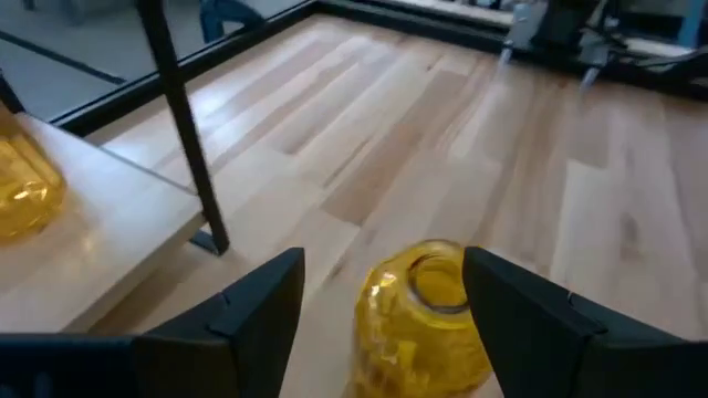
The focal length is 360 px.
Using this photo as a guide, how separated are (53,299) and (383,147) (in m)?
0.26

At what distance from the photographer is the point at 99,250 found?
0.19m

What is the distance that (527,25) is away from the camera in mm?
502

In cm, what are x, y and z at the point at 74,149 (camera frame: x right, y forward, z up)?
(-19.8, 24.9, 3.7)

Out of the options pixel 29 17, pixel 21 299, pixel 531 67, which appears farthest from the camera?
pixel 29 17

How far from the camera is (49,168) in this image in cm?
19.9

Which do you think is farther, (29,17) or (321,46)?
(29,17)

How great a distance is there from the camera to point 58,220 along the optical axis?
204 mm

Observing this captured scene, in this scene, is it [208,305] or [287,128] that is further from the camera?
[287,128]

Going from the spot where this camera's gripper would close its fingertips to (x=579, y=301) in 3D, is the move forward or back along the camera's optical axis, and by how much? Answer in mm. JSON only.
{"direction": "back", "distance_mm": 38}

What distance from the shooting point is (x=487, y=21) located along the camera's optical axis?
547 mm

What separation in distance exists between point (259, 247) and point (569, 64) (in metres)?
0.45

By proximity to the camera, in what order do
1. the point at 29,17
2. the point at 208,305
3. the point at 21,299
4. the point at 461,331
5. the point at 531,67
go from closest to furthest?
the point at 208,305 → the point at 461,331 → the point at 21,299 → the point at 531,67 → the point at 29,17

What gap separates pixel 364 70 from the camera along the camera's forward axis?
45.0cm

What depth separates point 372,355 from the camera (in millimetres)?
131

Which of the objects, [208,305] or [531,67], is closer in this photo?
[208,305]

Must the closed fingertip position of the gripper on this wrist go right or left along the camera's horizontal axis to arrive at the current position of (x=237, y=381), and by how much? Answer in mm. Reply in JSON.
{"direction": "left", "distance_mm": 30}

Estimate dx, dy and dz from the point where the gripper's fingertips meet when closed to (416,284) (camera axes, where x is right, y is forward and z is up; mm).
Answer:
(12, 21, -11)

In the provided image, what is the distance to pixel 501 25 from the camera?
0.54 meters

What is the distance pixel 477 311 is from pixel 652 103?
476 millimetres

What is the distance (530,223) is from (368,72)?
27.5cm

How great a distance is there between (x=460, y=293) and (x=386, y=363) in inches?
1.46

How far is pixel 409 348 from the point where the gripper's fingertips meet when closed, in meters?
0.04

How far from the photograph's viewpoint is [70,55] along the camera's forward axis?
7.783 ft

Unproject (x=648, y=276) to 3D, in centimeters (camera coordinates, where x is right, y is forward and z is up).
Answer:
(20.4, 24.7, -5.2)

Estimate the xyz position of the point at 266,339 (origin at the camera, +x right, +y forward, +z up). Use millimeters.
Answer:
(-18, 72, -28)

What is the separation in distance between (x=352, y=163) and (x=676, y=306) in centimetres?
25.3
